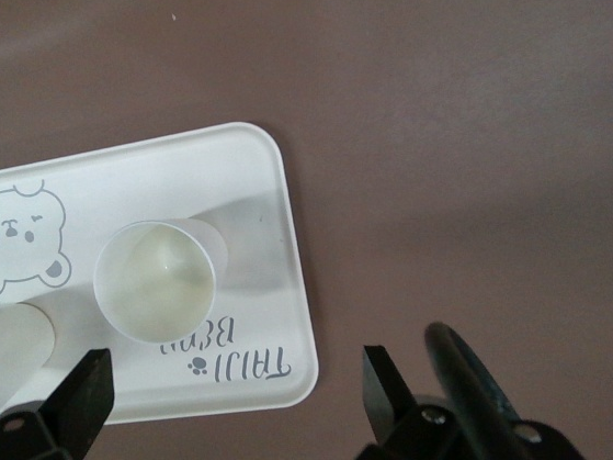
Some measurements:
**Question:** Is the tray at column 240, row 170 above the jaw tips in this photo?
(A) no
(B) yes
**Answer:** (B)

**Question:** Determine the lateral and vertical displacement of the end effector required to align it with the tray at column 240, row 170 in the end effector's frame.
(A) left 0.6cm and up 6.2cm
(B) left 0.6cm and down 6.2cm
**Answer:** (A)

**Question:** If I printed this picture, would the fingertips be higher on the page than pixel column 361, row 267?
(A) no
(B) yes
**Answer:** (A)

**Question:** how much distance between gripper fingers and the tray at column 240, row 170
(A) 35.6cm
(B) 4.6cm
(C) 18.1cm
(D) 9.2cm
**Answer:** (C)

